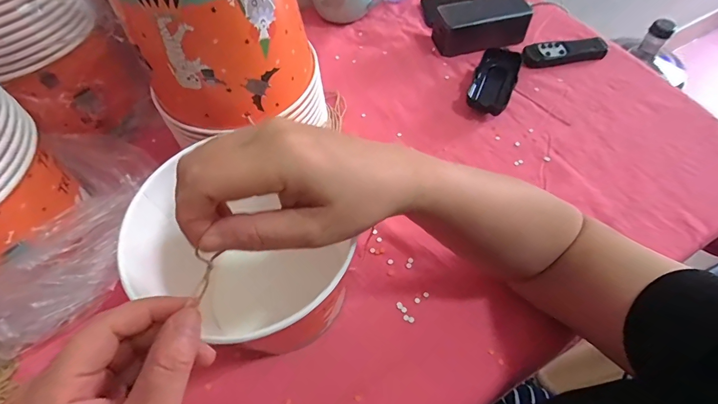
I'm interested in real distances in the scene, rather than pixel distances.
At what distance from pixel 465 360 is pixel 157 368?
0.260m

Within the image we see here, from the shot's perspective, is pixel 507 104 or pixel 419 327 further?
pixel 507 104

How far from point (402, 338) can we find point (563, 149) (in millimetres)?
302

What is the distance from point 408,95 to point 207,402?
16.56 inches

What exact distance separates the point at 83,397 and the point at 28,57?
1.115 ft

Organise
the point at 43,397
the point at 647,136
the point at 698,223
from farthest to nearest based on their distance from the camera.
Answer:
the point at 647,136, the point at 698,223, the point at 43,397

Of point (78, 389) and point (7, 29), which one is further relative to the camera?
point (7, 29)

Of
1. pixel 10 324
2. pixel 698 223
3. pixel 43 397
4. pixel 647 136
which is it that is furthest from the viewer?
pixel 647 136

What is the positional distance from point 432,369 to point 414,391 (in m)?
0.025

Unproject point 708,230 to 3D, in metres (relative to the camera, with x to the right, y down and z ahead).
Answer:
(0.374, 0.030, 0.408)

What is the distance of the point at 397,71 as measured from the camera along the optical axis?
1.802 ft

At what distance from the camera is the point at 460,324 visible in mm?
355

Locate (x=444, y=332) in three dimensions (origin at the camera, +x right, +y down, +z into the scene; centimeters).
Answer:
(7.9, 12.0, 35.2)

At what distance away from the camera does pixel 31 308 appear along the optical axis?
1.079ft

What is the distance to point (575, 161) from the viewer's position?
45.3 cm

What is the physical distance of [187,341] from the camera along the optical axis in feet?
0.597

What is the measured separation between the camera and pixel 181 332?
183mm

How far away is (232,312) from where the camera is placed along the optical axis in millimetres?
357

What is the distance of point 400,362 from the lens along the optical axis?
0.339m

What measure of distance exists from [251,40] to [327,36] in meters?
0.324

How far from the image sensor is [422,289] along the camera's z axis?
0.373 m

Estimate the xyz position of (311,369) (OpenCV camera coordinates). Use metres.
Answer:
(-0.042, 0.146, 0.335)

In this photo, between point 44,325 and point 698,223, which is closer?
point 44,325
